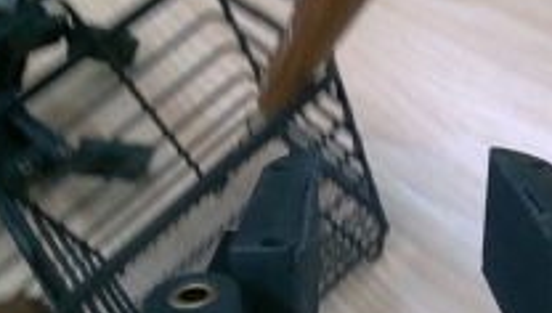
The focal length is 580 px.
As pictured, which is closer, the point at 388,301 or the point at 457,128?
the point at 388,301

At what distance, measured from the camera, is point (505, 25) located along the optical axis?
31.6cm

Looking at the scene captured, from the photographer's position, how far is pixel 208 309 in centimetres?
7.0

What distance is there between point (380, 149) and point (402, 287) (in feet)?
0.25

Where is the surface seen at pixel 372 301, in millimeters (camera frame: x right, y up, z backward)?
(44, -65, -254)

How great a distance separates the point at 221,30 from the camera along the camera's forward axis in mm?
392

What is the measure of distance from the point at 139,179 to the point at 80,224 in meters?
0.04

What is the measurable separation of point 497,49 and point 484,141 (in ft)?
0.21

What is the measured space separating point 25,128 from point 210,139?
0.09 metres

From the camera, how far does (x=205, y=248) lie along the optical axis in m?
0.30

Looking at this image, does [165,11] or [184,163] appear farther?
[165,11]

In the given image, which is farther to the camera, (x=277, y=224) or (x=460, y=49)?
(x=460, y=49)

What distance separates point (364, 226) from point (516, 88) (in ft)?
0.37

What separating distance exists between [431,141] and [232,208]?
0.11 m

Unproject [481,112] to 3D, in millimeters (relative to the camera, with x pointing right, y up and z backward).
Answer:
(108, 23, -289)

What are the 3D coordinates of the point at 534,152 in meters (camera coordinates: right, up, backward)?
(0.126, 0.002, -0.266)

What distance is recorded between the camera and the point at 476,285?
9.51 inches

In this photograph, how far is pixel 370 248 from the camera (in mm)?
264

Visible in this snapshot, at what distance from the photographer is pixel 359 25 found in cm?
35.4

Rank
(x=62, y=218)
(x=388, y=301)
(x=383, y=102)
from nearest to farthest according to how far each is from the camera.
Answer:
(x=388, y=301)
(x=383, y=102)
(x=62, y=218)

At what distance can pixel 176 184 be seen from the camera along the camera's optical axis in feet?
1.07

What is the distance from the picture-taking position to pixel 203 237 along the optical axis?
301mm

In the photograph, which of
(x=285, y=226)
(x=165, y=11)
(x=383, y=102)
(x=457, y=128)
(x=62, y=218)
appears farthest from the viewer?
(x=165, y=11)
